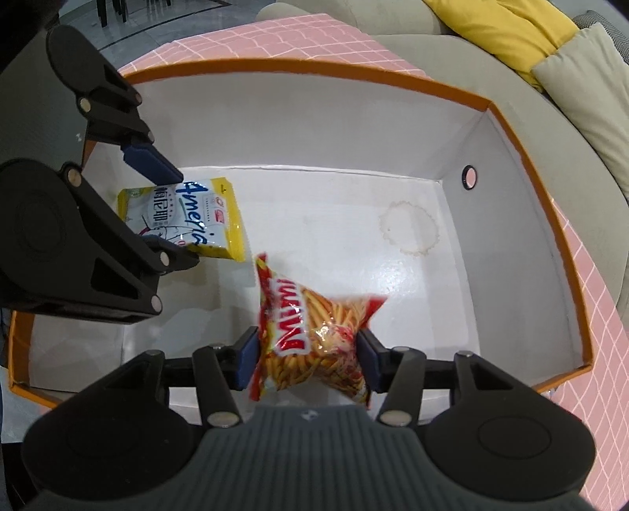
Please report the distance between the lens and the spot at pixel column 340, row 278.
8.9in
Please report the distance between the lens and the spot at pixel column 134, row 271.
4.3in
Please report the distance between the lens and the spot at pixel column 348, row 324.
5.3in
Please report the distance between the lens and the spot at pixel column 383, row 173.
10.7in
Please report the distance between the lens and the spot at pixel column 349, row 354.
5.0in
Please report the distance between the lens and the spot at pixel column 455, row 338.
8.5in
